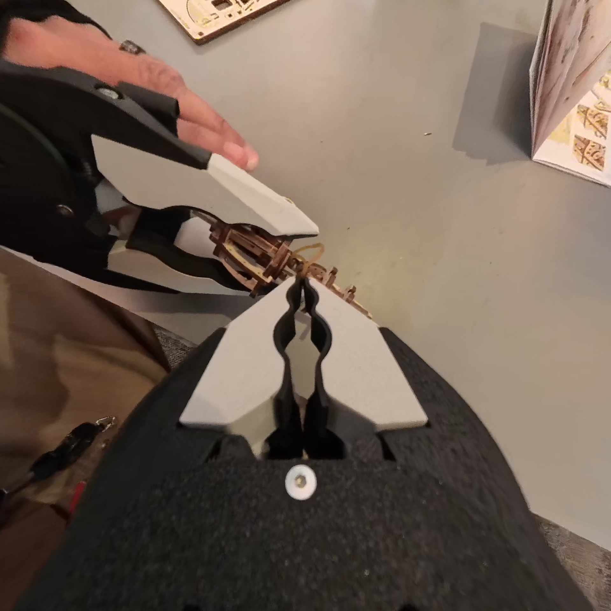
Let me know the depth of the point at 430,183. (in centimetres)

approx. 23.5cm

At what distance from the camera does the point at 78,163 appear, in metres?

approx. 0.106m

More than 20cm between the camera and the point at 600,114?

yep

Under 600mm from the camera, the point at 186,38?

yep

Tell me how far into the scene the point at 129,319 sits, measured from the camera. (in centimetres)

approx. 29.2cm

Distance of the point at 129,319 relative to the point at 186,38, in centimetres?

approx. 28.1cm

